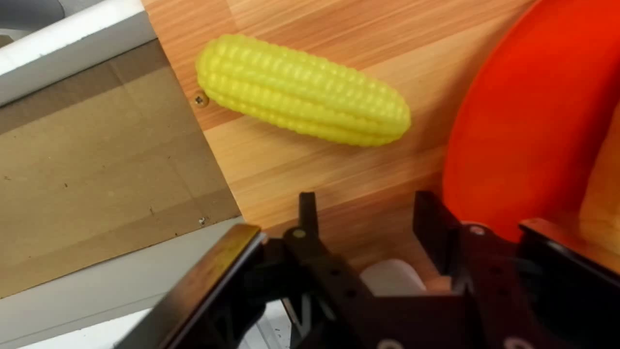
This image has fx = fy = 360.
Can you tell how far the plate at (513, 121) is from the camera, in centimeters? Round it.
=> Close to 16cm.
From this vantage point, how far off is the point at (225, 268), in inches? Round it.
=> Depth: 4in.
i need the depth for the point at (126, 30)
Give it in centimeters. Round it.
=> It's about 19cm away.
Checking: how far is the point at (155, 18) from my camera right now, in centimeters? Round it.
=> About 16cm.
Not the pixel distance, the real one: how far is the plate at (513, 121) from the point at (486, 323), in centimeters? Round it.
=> It's about 12cm.
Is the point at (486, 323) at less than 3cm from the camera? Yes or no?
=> No.
